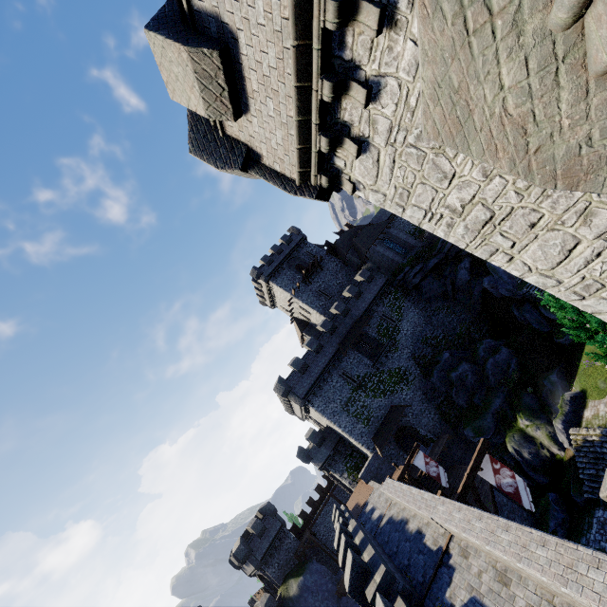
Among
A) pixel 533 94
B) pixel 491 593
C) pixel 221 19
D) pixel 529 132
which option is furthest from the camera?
pixel 491 593

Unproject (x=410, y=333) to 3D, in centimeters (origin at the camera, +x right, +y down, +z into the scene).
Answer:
(1333, 373, 3791)

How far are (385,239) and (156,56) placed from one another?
4102cm

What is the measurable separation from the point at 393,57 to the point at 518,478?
1745 cm

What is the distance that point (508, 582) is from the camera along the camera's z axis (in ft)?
29.3

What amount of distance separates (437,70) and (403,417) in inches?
1412

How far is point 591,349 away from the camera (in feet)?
76.9

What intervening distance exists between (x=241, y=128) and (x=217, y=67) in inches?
56.4

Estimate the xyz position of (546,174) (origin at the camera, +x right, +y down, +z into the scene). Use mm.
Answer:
(2026, -1078, 2527)

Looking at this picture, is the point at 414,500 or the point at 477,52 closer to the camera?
the point at 477,52

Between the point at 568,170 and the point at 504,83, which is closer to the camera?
the point at 504,83

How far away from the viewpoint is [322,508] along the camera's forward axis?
42.5 m

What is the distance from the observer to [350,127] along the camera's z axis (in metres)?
5.77

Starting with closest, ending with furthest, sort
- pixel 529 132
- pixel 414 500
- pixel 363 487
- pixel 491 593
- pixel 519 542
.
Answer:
pixel 529 132 → pixel 519 542 → pixel 491 593 → pixel 414 500 → pixel 363 487

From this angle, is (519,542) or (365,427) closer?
(519,542)

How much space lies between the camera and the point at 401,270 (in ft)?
134

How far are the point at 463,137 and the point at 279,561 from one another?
48854mm

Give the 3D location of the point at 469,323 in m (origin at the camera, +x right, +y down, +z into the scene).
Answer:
(20.35, 2.51, 37.31)

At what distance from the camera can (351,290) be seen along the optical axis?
39.6 meters

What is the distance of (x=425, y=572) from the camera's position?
1301cm

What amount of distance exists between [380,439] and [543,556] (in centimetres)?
2671

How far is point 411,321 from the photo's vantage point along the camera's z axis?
38562 mm

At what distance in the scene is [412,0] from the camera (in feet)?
12.6
